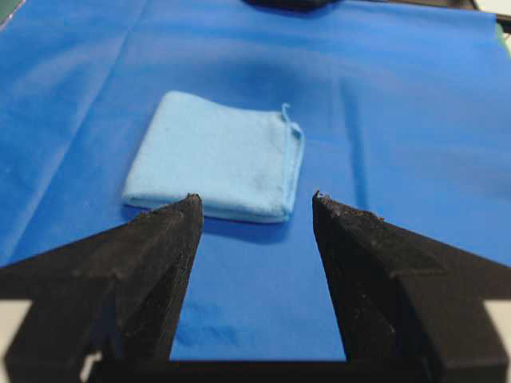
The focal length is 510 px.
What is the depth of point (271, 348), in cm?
36.7
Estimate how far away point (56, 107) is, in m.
0.541
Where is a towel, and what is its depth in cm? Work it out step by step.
Location: (215, 156)
Edges: (138, 148), (300, 167)
Apparent size = sqrt((300 - 138)**2 + (167 - 148)**2) = 163 px
True size ~ 15.6 cm
Distance = focal length * true size / apparent size = 510 * 15.6 / 163 = 48.8 cm
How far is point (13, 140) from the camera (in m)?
0.499
